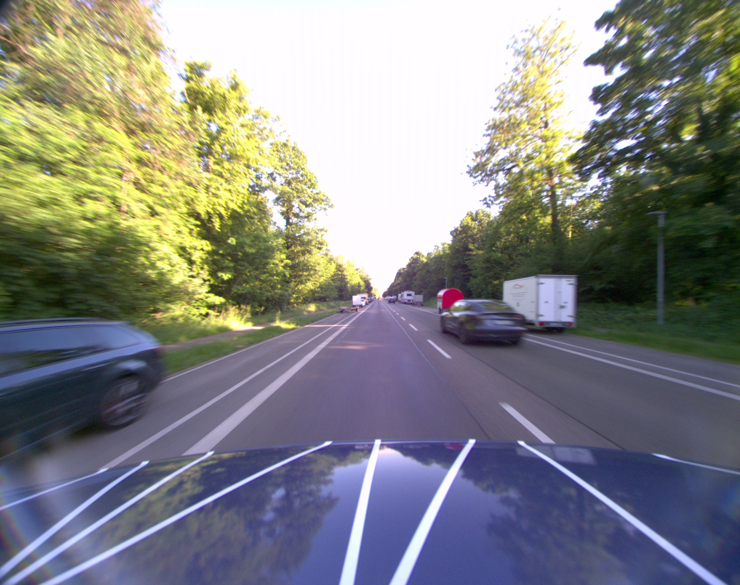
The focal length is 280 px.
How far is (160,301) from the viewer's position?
46.3 ft

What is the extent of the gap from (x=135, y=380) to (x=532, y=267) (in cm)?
2267

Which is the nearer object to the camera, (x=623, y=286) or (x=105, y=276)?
(x=105, y=276)

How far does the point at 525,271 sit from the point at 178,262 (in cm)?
2431

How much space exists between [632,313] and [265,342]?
18.8m

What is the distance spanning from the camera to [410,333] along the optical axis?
12576mm

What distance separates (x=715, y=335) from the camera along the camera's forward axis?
975 cm

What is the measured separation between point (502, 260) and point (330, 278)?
110ft

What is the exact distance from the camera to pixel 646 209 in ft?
51.6

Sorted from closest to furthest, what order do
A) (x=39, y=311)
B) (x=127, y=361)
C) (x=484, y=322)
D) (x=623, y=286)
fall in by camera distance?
(x=127, y=361) → (x=484, y=322) → (x=39, y=311) → (x=623, y=286)

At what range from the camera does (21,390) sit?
2762 mm

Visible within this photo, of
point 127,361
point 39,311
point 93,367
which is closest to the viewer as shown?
point 93,367

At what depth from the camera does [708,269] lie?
1193cm

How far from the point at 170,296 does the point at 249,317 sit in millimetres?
6103

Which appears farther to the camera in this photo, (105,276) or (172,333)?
(172,333)

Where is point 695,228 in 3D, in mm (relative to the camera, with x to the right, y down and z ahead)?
(12739, -2489, 10583)

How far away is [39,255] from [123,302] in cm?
343

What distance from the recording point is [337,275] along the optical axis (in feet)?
207

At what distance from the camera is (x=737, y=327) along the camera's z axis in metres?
9.32

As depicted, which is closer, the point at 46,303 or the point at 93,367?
the point at 93,367

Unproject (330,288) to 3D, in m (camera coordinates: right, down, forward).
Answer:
(-7.70, -0.71, 54.46)

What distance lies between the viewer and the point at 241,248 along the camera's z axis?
19.6m

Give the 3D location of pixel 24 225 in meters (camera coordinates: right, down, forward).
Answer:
(-9.30, -1.77, 7.83)
